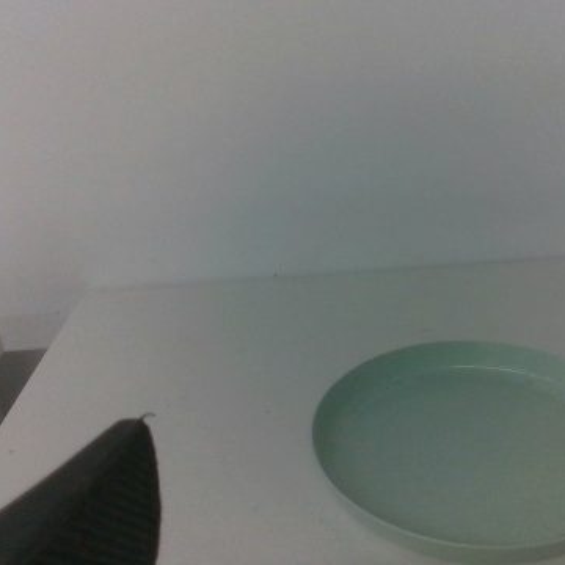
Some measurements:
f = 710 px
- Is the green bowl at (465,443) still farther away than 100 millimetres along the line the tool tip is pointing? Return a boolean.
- True
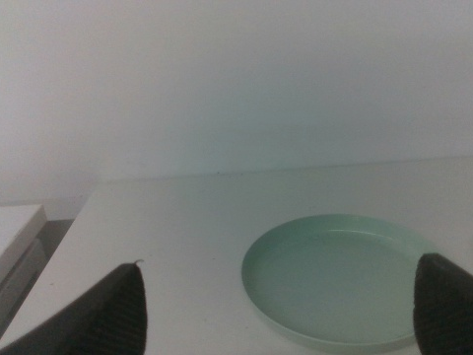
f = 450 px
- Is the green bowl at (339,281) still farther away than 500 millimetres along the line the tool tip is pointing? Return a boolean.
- False
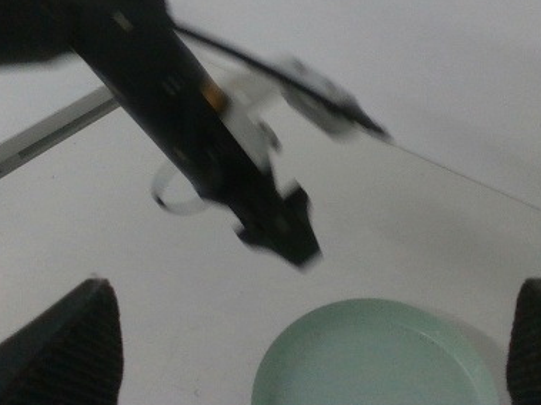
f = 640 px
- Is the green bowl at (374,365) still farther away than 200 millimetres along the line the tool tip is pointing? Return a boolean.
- True
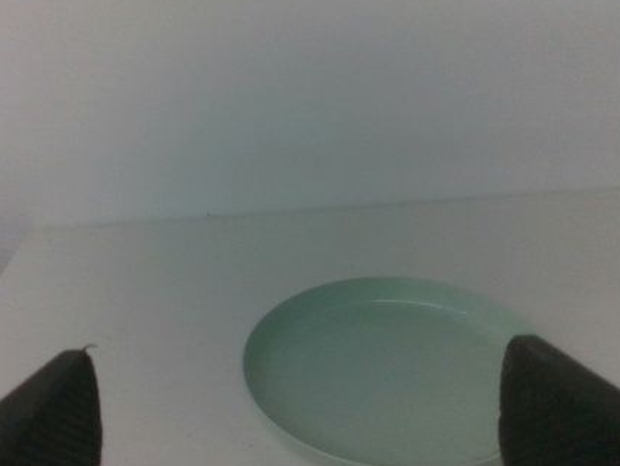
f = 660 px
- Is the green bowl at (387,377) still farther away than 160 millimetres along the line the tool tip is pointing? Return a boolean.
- True
